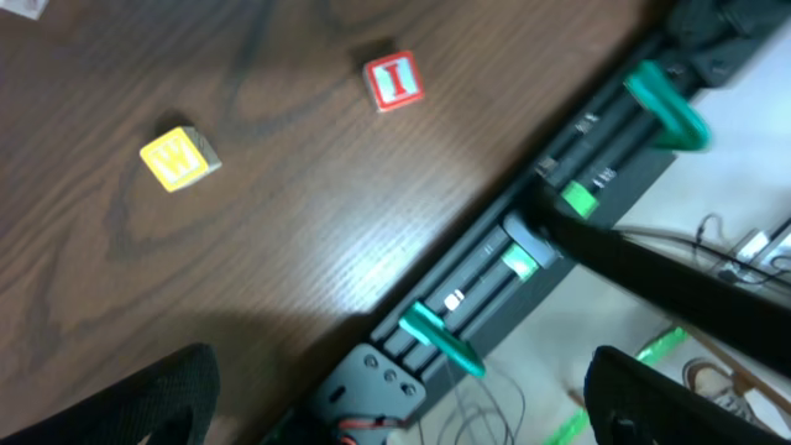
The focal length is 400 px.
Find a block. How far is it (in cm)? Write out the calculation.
Pixel: (179, 156)
Endpoints: (154, 174), (207, 141)
Size in the image = √((207 − 154)² + (174 − 141)²) = 62 px
Physical size ≈ 3.7 cm
Depth = focal length × physical size ÷ size in the image = 400 × 3.7 ÷ 62 = 23.9 cm
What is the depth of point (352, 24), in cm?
26.7
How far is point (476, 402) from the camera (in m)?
0.340
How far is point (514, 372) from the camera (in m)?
0.340
